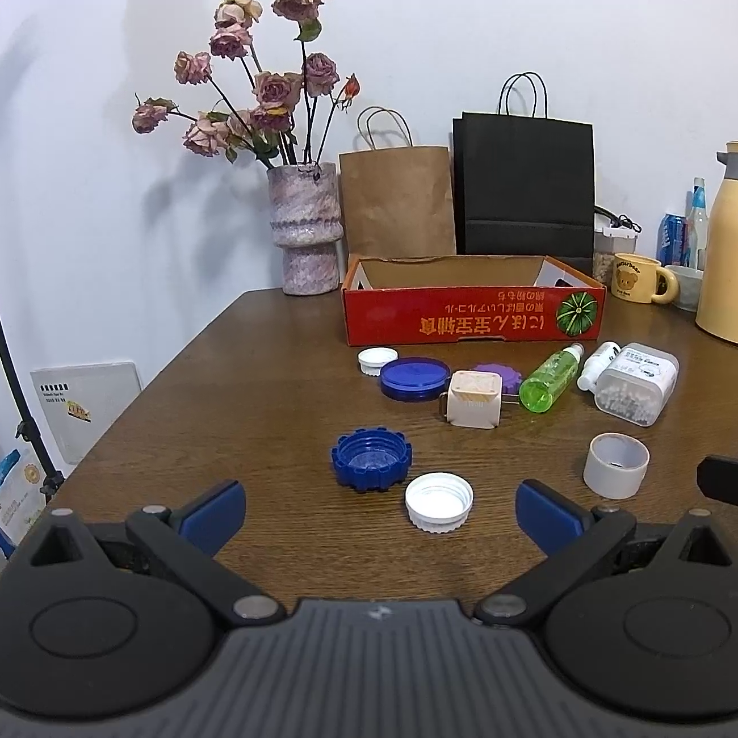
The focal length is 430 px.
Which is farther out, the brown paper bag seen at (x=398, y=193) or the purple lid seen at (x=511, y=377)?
The brown paper bag.

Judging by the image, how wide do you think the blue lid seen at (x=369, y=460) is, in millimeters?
52 millimeters.

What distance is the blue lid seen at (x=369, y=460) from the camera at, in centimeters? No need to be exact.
29 centimeters.

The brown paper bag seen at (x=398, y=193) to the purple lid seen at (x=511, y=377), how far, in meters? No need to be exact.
0.50 meters.

